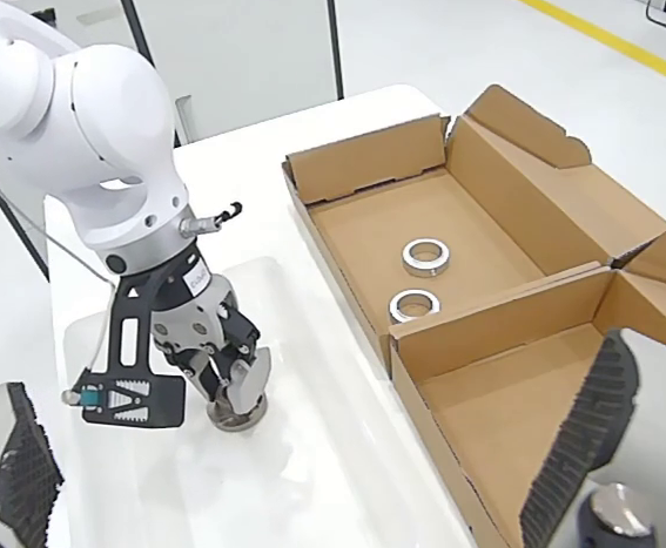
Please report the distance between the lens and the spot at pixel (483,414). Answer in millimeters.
479 millimeters
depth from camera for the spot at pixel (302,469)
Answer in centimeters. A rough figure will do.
46 centimeters
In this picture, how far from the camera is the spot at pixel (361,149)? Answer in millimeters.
722 millimeters
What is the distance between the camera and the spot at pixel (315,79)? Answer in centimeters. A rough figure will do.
121 centimeters
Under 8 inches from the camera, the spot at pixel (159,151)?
No
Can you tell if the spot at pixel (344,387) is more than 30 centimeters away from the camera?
Yes
